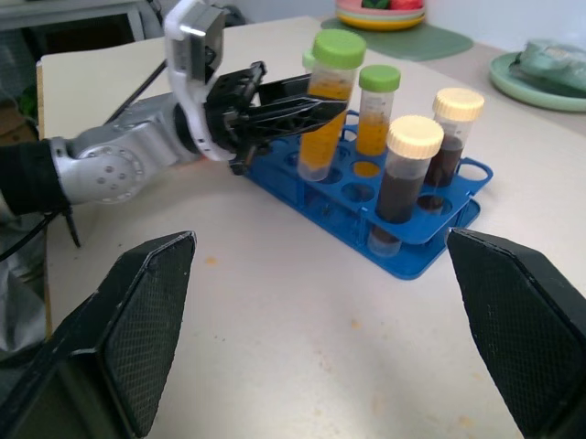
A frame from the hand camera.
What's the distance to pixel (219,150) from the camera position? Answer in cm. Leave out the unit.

29.2

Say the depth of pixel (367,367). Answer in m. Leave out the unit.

0.235

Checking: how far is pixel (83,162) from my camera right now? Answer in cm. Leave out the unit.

28.6

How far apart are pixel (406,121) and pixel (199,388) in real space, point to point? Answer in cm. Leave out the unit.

21.5

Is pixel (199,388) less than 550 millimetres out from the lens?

Yes

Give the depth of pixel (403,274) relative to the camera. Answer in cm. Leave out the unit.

28.5

